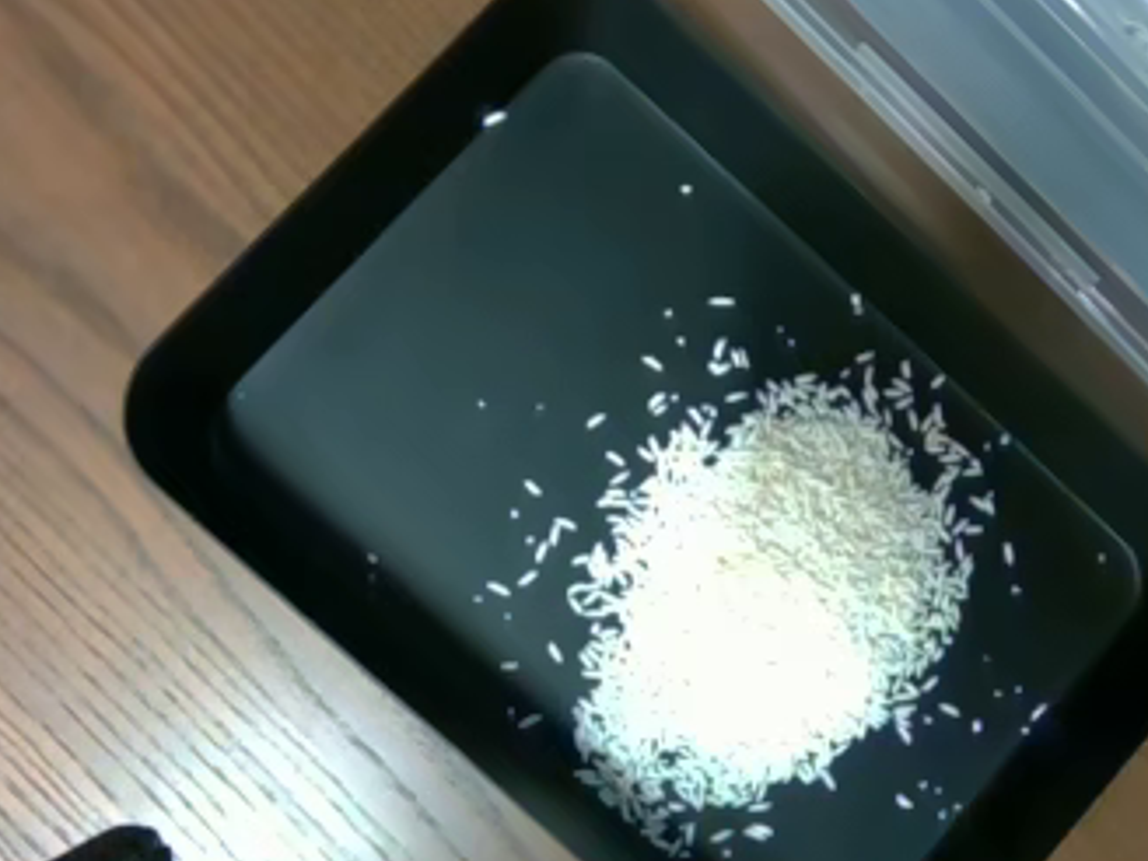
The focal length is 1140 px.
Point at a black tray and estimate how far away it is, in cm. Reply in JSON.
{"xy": [575, 194], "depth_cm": 34.8}
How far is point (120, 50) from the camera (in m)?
0.34
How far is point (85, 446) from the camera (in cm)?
33.2
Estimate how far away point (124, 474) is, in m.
0.33
